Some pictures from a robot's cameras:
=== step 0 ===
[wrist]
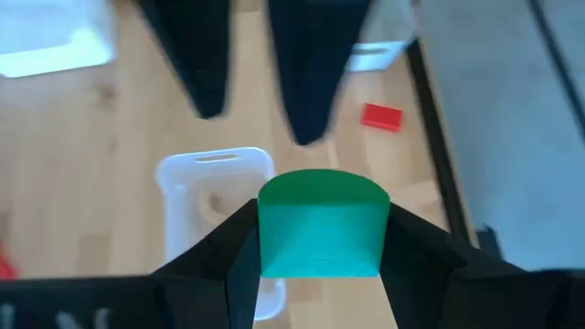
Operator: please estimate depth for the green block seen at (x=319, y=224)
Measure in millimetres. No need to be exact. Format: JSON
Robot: {"answer_mm": 91}
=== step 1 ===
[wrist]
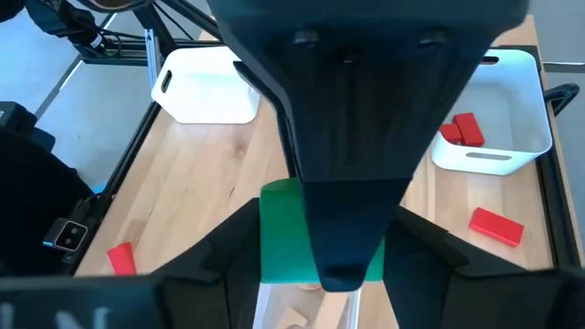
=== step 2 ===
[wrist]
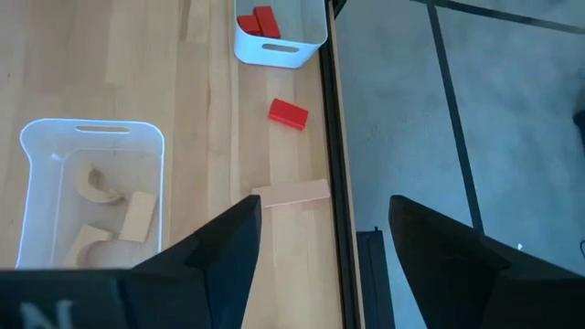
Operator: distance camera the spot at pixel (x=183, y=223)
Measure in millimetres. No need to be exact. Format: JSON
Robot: {"answer_mm": 405}
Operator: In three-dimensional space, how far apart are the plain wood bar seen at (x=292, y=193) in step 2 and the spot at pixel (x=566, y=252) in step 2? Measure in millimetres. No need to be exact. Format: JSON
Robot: {"answer_mm": 2087}
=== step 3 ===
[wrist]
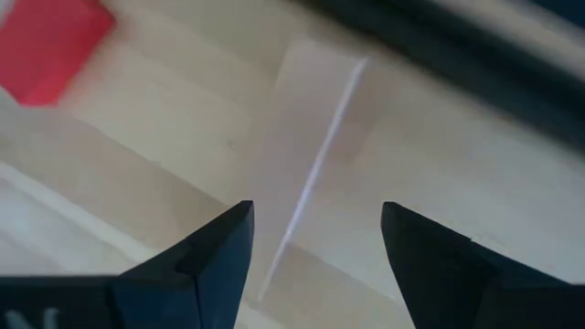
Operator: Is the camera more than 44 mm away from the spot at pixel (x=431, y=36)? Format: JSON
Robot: {"answer": true}
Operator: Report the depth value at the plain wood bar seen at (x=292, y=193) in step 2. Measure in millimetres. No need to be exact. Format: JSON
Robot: {"answer_mm": 460}
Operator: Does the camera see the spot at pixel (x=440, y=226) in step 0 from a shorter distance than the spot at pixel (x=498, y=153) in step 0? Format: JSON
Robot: {"answer": true}
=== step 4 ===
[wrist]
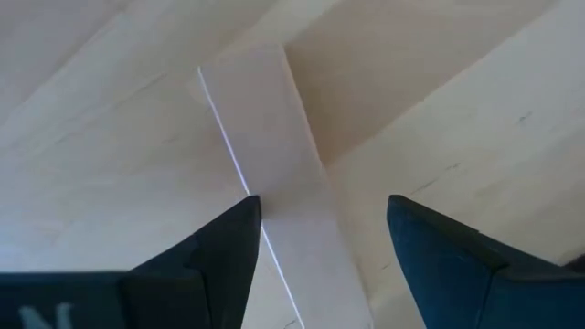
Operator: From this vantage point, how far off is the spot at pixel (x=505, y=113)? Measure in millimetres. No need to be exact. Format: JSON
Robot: {"answer_mm": 114}
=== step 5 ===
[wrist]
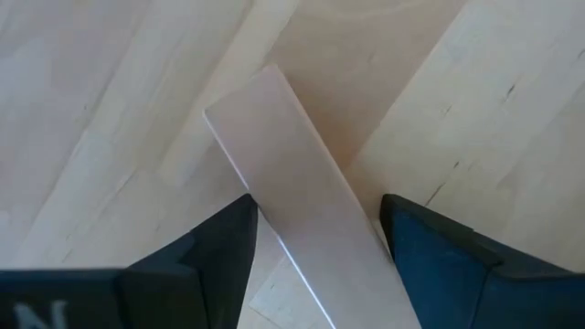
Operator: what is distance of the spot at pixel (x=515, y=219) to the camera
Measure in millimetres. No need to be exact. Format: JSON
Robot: {"answer_mm": 98}
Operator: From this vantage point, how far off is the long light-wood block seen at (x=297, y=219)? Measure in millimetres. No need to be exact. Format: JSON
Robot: {"answer_mm": 98}
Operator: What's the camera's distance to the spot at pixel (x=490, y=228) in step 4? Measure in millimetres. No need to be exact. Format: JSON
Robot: {"answer_mm": 126}
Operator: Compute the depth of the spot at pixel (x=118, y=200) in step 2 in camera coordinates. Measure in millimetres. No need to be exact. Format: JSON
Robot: {"answer_mm": 383}
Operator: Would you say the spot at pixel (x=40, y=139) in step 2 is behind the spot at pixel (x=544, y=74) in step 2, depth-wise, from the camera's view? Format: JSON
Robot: {"answer": false}
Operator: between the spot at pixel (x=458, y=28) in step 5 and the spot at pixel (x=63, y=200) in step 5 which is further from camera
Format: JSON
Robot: {"answer": "spot at pixel (x=63, y=200) in step 5"}
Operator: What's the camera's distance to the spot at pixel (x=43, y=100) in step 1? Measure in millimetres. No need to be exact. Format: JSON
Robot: {"answer_mm": 2047}
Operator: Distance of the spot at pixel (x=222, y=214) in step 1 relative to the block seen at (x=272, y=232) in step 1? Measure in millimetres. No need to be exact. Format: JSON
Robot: {"answer_mm": 440}
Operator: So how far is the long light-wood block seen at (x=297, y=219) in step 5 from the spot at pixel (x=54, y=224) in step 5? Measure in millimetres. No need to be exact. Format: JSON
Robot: {"answer_mm": 103}
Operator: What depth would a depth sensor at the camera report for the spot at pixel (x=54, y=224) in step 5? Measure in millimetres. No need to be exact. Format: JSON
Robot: {"answer_mm": 121}
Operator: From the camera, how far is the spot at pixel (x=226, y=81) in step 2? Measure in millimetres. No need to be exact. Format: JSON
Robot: {"answer_mm": 473}
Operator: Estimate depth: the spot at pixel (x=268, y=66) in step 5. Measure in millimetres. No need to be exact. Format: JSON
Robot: {"answer_mm": 104}
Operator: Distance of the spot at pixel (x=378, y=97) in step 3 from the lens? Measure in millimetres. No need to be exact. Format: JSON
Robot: {"answer_mm": 127}
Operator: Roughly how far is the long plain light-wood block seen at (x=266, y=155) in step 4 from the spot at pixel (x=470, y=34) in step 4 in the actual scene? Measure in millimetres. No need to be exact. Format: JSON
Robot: {"answer_mm": 87}
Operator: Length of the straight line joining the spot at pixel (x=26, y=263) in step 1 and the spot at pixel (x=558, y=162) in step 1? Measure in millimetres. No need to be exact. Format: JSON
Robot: {"answer_mm": 849}
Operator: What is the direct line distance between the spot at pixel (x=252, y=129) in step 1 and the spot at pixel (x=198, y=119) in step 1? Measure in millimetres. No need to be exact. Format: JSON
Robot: {"answer_mm": 116}
